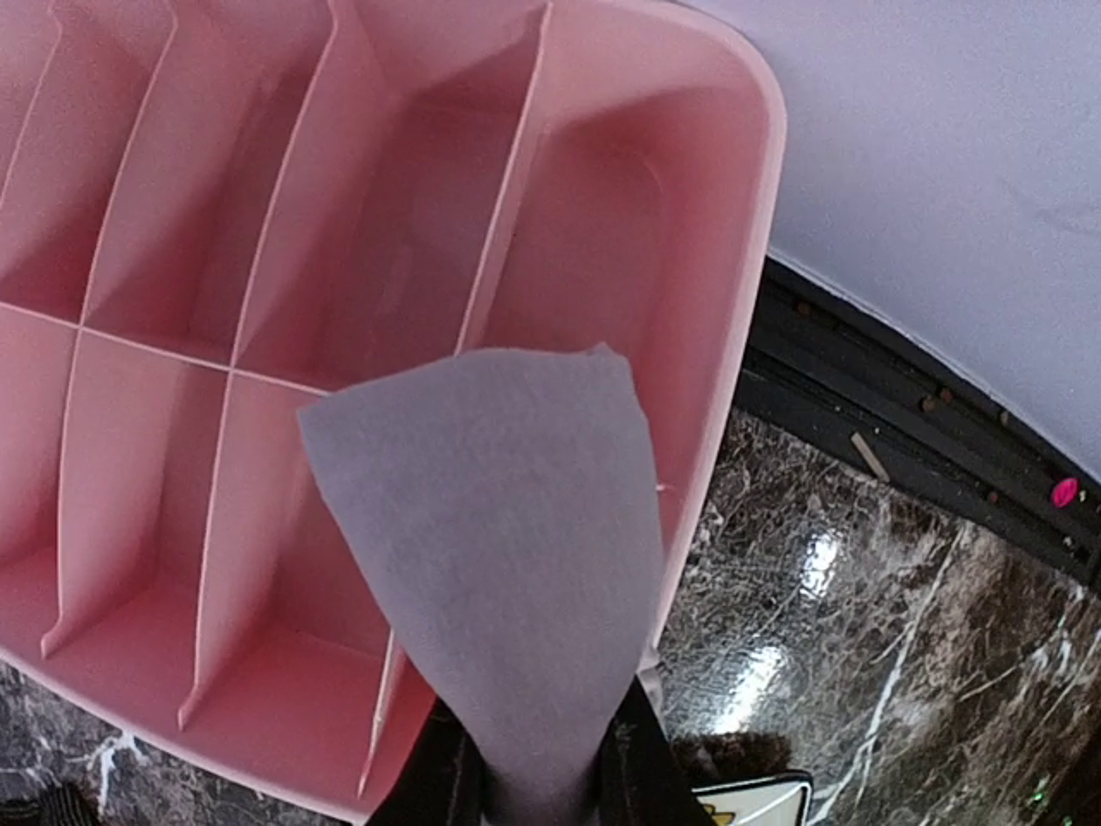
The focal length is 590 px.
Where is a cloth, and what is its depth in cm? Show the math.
Location: (487, 480)
Opposite edges: (394, 628), (659, 545)
Size in the image = √((659 − 394)² + (628 − 545)²) = 278 px
Actual size ≈ 3.7 cm
Depth = focal length × actual size / size in the image = 590 × 3.7 / 278 = 7.9 cm
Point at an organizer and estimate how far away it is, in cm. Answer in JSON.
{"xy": [212, 300], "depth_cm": 20.2}
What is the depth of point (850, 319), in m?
0.224
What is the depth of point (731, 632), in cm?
22.1
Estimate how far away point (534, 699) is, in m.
0.069
